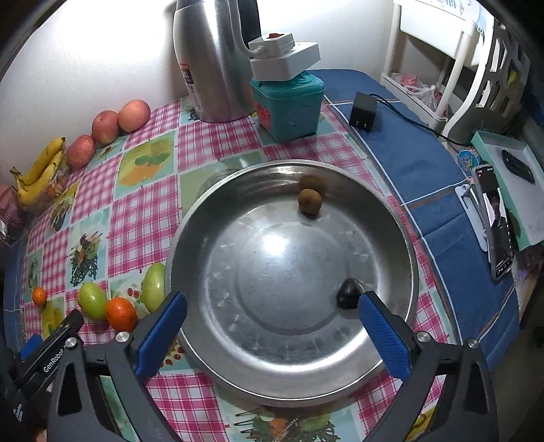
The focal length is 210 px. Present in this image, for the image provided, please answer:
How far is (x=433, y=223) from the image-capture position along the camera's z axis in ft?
0.686

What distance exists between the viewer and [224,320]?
185 mm

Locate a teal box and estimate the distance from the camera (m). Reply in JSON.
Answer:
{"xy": [289, 105], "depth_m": 0.214}

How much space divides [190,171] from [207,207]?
9.2 cm

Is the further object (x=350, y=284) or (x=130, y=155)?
(x=130, y=155)

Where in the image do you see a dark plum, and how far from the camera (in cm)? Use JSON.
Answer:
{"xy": [350, 293], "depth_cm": 16.6}

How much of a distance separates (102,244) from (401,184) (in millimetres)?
425

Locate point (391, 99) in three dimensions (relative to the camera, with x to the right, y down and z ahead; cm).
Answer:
(26.0, -29.1, 32.5)

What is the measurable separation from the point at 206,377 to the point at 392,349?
0.574ft

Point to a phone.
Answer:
(495,221)

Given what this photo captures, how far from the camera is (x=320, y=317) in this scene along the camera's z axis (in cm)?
18.1

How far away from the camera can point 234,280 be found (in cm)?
20.1

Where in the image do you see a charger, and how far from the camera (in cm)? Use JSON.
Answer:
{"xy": [363, 116], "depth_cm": 25.7}

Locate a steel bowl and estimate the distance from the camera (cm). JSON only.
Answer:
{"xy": [391, 238], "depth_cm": 18.3}

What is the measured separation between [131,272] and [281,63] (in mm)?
294

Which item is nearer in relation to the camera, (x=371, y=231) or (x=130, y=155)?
(x=371, y=231)

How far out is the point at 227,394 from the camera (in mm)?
152

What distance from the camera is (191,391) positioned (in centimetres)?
15.4

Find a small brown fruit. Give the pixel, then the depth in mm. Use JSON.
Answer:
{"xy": [309, 201], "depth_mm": 210}

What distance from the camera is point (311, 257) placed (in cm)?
20.5

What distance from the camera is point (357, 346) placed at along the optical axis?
161 millimetres

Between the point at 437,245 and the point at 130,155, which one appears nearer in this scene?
the point at 437,245

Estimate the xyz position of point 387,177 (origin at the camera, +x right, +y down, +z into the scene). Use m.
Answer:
(0.154, -0.075, 0.240)
